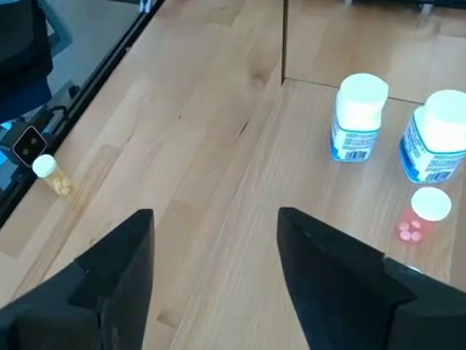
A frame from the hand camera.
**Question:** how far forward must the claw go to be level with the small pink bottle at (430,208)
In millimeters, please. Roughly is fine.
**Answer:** 174

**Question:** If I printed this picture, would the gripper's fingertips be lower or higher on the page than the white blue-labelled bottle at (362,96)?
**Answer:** Lower

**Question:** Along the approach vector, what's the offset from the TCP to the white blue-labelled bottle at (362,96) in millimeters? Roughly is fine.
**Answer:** 243

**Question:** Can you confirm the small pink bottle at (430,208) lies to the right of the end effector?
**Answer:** Yes

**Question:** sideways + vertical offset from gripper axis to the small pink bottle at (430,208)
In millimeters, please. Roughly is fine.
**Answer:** 181 to the right, 84 down

